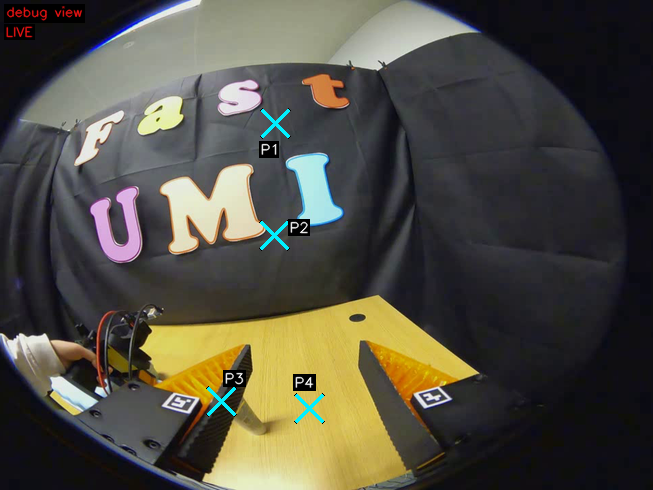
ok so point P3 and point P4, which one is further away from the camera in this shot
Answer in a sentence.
That would be point P4.

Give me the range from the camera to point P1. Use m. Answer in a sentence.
Its depth is about 0.797 m.

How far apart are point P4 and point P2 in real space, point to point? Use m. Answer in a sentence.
My estimate is 0.633 m.

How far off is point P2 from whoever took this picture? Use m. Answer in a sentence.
The depth is 0.771 m.

